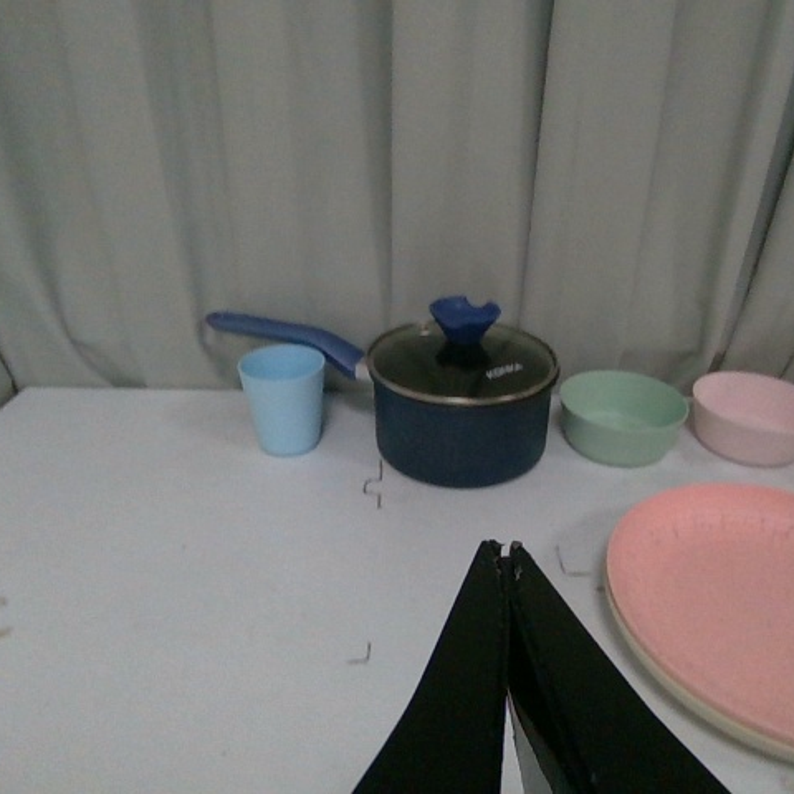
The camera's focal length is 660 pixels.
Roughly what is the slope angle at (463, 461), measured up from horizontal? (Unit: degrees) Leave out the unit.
84
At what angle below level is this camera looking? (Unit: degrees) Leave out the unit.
28
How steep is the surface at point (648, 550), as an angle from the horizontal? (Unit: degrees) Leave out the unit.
29
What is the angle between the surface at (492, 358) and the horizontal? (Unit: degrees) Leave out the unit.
6
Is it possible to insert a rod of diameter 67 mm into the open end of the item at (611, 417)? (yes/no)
Yes.
